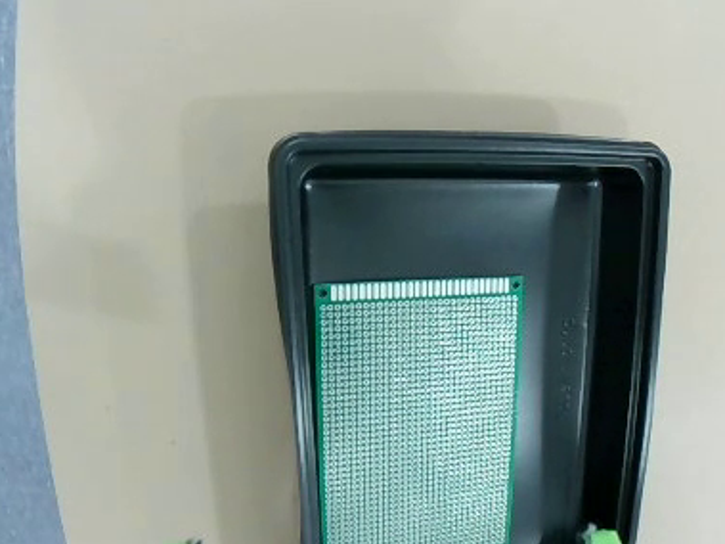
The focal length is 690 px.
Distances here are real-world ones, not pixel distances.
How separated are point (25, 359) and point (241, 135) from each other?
0.971 meters

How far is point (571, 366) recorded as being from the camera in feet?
0.850

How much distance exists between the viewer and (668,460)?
0.948 ft

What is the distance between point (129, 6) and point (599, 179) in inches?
6.88

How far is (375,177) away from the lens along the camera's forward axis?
0.225 m

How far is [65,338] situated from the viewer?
218mm

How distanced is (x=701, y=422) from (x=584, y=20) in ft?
0.618

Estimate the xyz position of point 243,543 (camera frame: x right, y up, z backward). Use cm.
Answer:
(-4.6, -10.1, -24.3)

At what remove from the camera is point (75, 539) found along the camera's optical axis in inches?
8.93

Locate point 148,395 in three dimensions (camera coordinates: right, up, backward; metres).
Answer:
(-0.074, -0.041, -0.228)

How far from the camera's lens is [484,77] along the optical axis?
0.797ft

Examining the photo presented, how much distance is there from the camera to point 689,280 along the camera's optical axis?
27.8cm

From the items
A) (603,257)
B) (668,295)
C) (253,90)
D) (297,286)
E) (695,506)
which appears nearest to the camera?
(297,286)

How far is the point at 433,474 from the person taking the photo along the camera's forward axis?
0.833 feet

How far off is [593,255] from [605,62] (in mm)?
78

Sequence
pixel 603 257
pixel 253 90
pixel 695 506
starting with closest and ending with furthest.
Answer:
pixel 253 90
pixel 603 257
pixel 695 506

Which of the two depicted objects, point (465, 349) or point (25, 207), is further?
point (465, 349)

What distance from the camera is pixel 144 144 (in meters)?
0.217

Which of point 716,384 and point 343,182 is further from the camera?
point 716,384

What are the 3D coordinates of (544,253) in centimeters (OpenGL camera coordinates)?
(6.7, 0.7, -24.9)

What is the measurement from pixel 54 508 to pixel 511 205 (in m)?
1.105

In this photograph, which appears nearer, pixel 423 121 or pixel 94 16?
pixel 94 16

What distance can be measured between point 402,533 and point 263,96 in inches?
6.67
